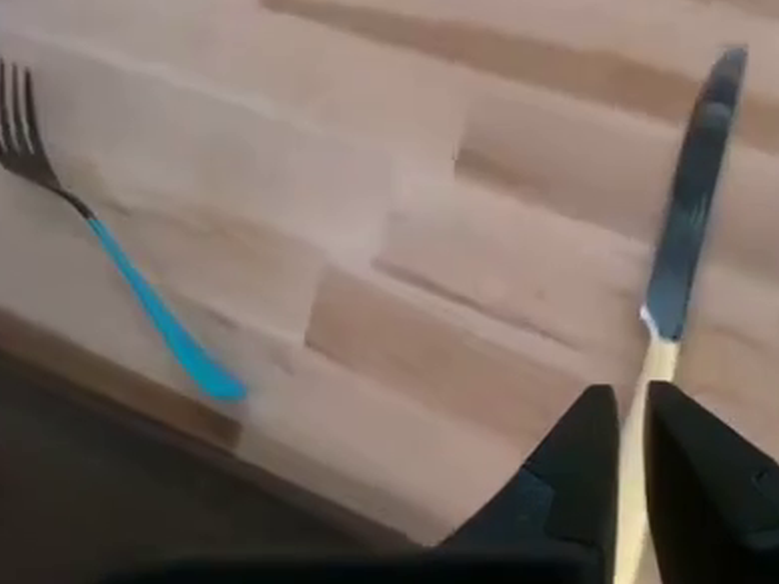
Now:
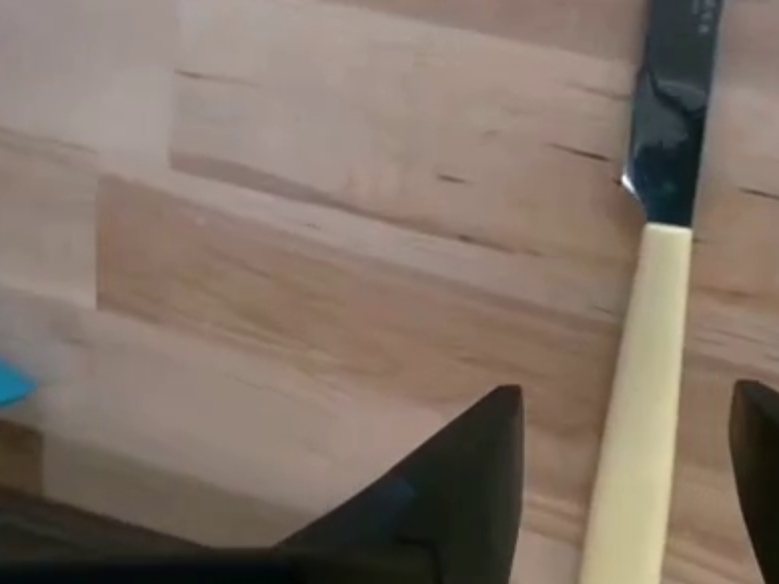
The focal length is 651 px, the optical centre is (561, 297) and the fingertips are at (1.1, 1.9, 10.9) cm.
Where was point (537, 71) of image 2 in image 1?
[599, 242]
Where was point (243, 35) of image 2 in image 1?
[433, 199]
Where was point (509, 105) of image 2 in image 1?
[580, 258]
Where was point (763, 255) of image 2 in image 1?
[722, 365]
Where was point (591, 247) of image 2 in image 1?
[617, 347]
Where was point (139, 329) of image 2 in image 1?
[325, 362]
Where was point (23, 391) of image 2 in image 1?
[241, 394]
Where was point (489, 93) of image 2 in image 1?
[569, 250]
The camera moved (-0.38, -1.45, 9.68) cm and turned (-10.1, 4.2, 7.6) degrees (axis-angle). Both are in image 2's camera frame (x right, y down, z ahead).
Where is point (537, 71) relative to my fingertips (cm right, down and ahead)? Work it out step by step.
Same point in image 1: (599, 242)
Lens distortion: small
Corrected for the turn = (599, 242) rotated by (10.1, -4.2, -7.6) degrees = (536, 122)
Parallax in y = 122 − 71 = 51 px
Pixels from centre = 122 − 297 = -175 px
Depth = (focal length × move down − pixels from centre × move ahead) / parallax = (651 × (-1.45) − (-175) × 9.68) / 51 = (-943.95 − (-1694)) / 51 = 750.05 / 51 = 14.7 cm
Right of the camera = (x − centre x) × depth / focal length = (537 − 561) × 14.7 / 651 = -0.5 cm
Down from the camera = (y − centre y) × depth / focal length = (71 − 297) × 14.7 / 651 = -5.1 cm
Offset = (right, down, depth) − fingertips = (-0.5, -5.1, 14.7) − (1.1, 1.9, 10.9) = (-1.6, -7.0, 3.8) cm
Would the fingertips close on that exact spot? no
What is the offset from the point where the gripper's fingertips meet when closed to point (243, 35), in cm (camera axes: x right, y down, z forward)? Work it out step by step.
Same point in image 1: (433, 199)
Lens distortion: small
Corrected for the turn = (433, 199) rotated by (10.1, -4.2, -7.6) degrees = (356, 97)
Parallax in x = 356 − 243 = 113 px
Pixels from centre = 356 − 561 = -205 px
Depth = (focal length × move right − pixels from centre × move ahead) / parallax = (651 × (-0.38) − (-205) × 9.68) / 113 = (-247.38 − (-1984.4)) / 113 = 1737.02 / 113 = 15.4 cm
Right of the camera = (x − centre x) × depth / focal length = (243 − 561) × 15.4 / 651 = -7.5 cm
Down from the camera = (y − centre y) × depth / focal length = (35 − 297) × 15.4 / 651 = -6.2 cm
Offset = (right, down, depth) − fingertips = (-7.5, -6.2, 15.4) − (1.1, 1.9, 10.9) = (-8.6, -8.1, 4.5) cm
Would the fingertips close on that exact spot? no
